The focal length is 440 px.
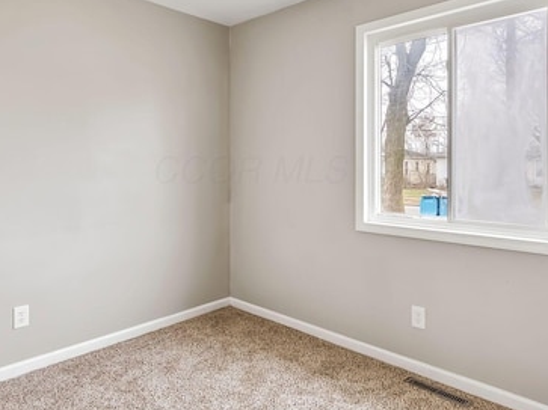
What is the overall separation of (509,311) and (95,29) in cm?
281

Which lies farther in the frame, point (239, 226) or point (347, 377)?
point (239, 226)

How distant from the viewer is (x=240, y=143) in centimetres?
353

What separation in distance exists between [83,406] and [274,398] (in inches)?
36.9

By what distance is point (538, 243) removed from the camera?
7.08 feet

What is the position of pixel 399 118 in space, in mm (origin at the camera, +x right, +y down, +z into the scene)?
(759, -537, 2719)

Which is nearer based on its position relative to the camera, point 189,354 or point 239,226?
point 189,354

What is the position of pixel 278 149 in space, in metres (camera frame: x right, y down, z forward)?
(0.03, -0.42, 3.27)

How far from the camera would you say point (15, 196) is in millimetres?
2396

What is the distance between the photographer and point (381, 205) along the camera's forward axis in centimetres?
285

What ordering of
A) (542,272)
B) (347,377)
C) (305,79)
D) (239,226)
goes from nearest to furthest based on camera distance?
1. (542,272)
2. (347,377)
3. (305,79)
4. (239,226)

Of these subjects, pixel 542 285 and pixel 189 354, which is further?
pixel 189 354

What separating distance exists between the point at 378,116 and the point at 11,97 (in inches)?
84.5

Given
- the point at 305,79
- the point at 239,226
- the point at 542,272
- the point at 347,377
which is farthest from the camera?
the point at 239,226

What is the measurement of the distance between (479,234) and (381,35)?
130 cm

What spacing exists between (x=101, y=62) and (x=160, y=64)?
1.52 ft

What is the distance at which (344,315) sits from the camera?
9.79 ft

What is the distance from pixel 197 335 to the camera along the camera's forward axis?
3.11 m

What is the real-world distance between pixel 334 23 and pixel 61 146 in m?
1.89

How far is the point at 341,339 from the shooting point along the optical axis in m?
3.00

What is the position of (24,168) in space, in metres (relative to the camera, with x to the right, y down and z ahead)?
(-1.41, -0.21, 2.42)

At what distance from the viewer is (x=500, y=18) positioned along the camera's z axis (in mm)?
2233

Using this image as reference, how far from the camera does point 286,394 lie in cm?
239
